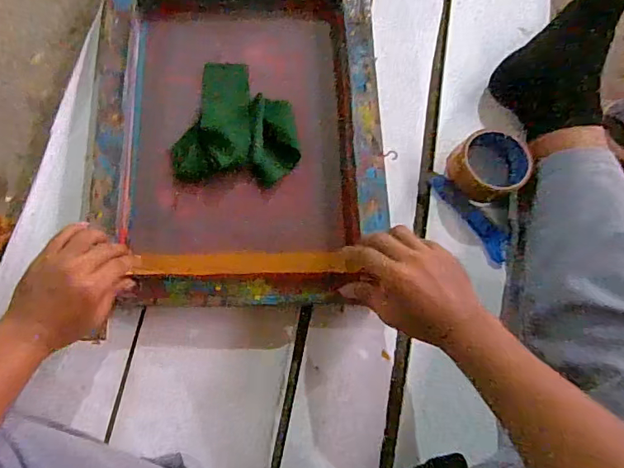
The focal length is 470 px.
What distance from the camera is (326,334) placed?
1.967ft

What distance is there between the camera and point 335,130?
623mm

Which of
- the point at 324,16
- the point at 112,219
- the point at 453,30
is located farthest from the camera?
the point at 453,30

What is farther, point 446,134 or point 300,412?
point 446,134

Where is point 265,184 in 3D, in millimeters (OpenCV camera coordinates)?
(-64, -65, 610)

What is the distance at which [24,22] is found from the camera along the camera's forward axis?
62.0 centimetres

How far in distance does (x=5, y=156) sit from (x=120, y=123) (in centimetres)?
17.8

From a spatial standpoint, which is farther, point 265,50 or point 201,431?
point 265,50

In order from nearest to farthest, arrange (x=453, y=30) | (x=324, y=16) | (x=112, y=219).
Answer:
1. (x=112, y=219)
2. (x=324, y=16)
3. (x=453, y=30)

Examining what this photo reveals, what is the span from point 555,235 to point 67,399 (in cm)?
60.3

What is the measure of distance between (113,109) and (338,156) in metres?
0.30

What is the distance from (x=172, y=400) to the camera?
56.6cm

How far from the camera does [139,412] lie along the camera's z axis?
555 millimetres

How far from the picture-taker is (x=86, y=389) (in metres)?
0.54

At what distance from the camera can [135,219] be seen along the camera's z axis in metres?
0.57

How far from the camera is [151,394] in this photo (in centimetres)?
56.1

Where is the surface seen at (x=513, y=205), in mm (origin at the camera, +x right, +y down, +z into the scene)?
(252, -39, 652)

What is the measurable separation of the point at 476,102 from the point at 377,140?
17.9 cm

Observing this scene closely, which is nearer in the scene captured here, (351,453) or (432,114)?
(351,453)

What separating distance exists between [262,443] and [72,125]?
0.47m

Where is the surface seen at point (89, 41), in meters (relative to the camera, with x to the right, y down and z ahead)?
(-0.312, -0.270, 0.602)

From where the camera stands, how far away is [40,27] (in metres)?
0.62

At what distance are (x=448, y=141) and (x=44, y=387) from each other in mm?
598
